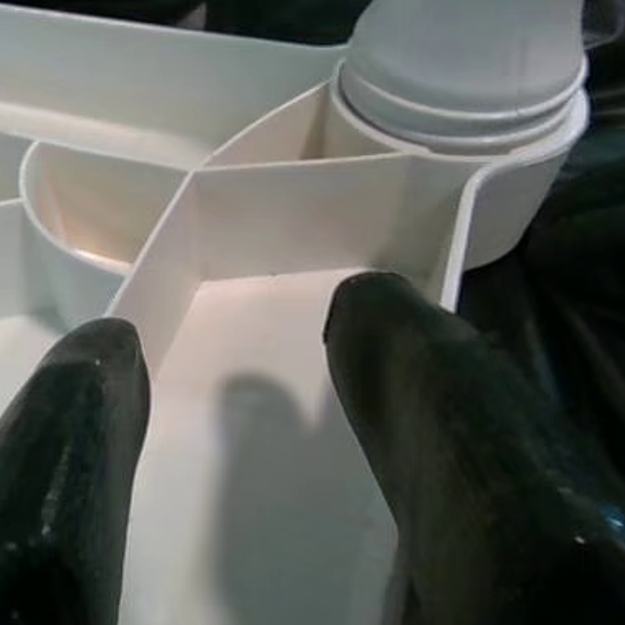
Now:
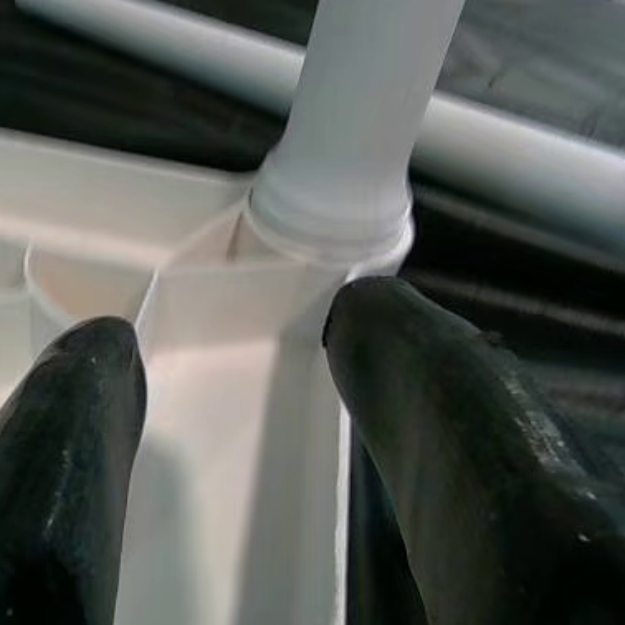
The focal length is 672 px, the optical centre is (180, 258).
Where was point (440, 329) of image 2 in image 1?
on the gripper
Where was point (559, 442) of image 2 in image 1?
on the gripper
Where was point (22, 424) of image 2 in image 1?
on the gripper
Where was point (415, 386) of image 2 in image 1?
on the gripper
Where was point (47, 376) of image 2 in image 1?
on the gripper
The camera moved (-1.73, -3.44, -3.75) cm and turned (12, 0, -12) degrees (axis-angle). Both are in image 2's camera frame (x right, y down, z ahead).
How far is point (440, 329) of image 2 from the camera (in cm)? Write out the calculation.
In image 1: it moves with the camera, so can't triangulate
Estimated depth ≈ 8.1 cm
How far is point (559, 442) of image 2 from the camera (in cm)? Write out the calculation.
In image 1: it moves with the camera, so can't triangulate
Estimated depth ≈ 6.2 cm
